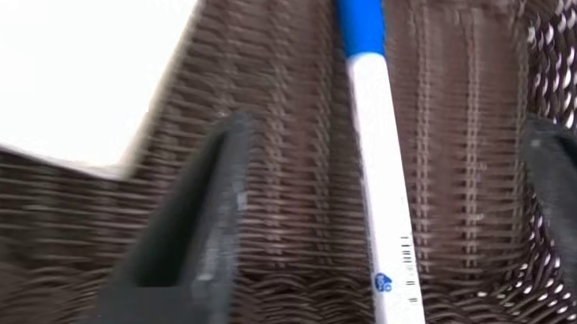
Q1. how much farther is the surface at (556, 39) compared to the marker near (380, 175)
1) 268 mm 2) 32 mm 3) 132 mm 4) 65 mm
A1. 2

Q2. Estimate depth: the surface at (69, 188).
1) 218 mm 2) 101 mm 3) 472 mm
A2. 1

Q3. Tell me which of the surface at (386, 319) and the surface at (469, 298) sits nearer to the lens.
1) the surface at (386, 319) 2) the surface at (469, 298)
A3. 1

Q4. Which is at a greater distance from the camera, the surface at (556, 49) or the surface at (128, 100)?
1) the surface at (556, 49) 2) the surface at (128, 100)
A4. 1

Q5. Work out how far the surface at (276, 281) is from the camera's viewpoint.
1) 99 mm 2) 216 mm
A5. 2

Q6. how far is the marker near (380, 175) from the surface at (276, 281) in real life
1) 65 mm 2) 40 mm 3) 104 mm
A6. 1

Q7. Roughly how far is the surface at (556, 49) from the surface at (69, 188) in the actual scene?
1) 223 mm 2) 425 mm
A7. 1

